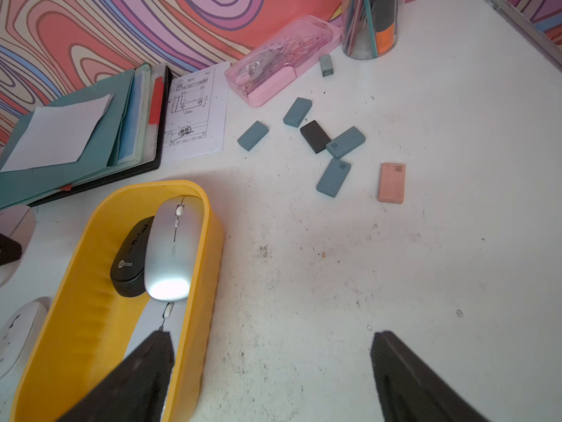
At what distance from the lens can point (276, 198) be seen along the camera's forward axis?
0.317 meters

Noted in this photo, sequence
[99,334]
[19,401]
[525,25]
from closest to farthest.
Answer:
[19,401] < [99,334] < [525,25]

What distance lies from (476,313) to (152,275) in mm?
312

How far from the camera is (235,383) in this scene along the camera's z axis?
0.236 metres

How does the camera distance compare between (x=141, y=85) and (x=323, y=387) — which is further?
(x=141, y=85)

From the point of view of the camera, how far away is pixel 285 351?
0.239 metres

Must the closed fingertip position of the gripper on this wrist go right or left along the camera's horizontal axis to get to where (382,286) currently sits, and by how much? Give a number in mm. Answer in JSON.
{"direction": "right", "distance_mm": 105}

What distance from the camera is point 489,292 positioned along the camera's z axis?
223 millimetres

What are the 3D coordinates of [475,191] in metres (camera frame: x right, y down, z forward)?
(0.215, -0.020, 0.264)

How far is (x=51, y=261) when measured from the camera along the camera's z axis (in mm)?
360

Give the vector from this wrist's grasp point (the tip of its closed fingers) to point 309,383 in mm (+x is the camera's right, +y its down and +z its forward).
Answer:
(28, 101, 127)

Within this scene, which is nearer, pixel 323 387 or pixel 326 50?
pixel 323 387

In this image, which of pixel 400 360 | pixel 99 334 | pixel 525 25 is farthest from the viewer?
pixel 525 25

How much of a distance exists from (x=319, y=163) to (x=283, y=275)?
0.149 m

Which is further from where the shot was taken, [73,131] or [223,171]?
[73,131]

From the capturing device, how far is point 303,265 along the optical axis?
27.1cm

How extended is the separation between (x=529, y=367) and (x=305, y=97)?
38.4 cm

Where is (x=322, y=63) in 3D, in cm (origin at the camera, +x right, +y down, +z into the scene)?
(6.8, -22.9, 39.4)

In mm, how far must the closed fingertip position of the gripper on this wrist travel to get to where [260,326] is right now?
172

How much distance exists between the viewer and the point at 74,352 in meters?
0.253

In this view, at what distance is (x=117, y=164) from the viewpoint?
377mm

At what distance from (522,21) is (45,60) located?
82.5 cm

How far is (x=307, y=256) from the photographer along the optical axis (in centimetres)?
27.5

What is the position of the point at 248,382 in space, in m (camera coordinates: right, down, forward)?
(-0.032, 0.159, 0.234)

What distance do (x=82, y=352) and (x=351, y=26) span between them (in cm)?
54.1

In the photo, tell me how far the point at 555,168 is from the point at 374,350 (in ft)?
1.029

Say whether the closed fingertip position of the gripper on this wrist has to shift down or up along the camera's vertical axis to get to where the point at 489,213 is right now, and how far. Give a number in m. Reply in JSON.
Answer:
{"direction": "up", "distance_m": 0.048}
